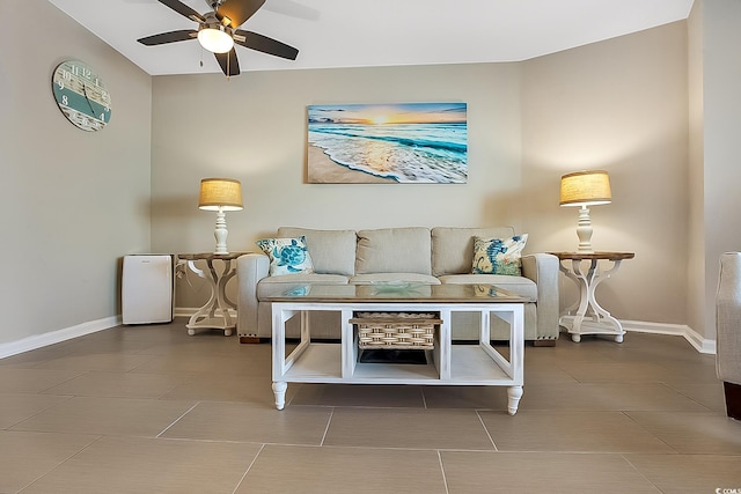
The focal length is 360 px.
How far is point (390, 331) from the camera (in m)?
1.420
